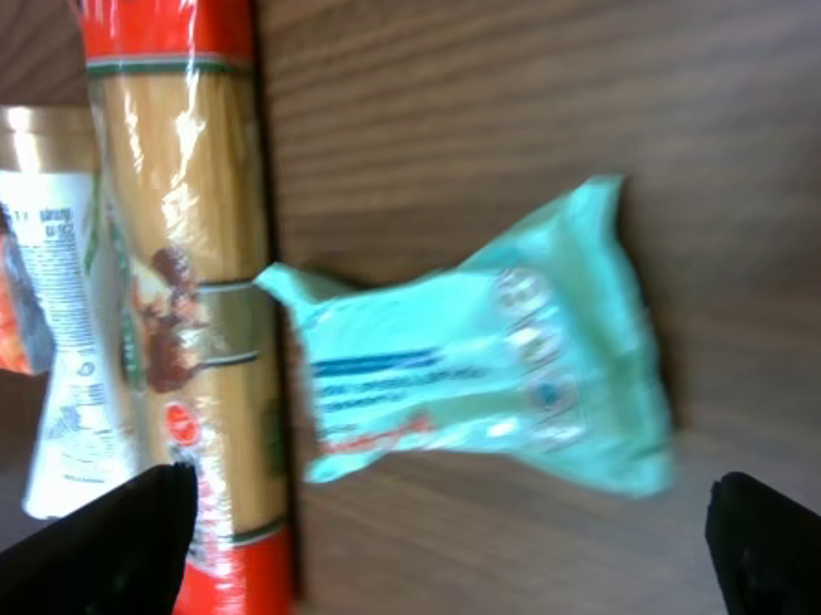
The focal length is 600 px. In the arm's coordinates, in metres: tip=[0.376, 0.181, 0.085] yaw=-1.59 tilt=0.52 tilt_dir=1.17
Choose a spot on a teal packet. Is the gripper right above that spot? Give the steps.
Teal packet: pixel (483, 358)
Going straight down, the gripper lands at: (581, 358)
Offset right in the picture ≈ -0.026 m
Offset up in the picture ≈ -0.003 m
Picture right, in the arm's axes = (cos(yaw), sin(yaw)) = (cos(-1.59), sin(-1.59)) = (-0.019, -1.000)
Picture up, in the arm's axes = (-sin(yaw), cos(yaw)) = (1.000, -0.019)
Move = offset right × picture right + offset up × picture up = -0.026 × (-0.019, -1.000) + (-0.003) × (1.000, -0.019) = (-0.003, 0.026) m
Goal = tip + move = (0.376, 0.181) + (-0.003, 0.026) = (0.373, 0.207) m
Distance to move = √((-0.003)² + 0.026²) = 0.026 m
Lined up (within 0.02 m)? 0.026 ≥ 0.02, so no
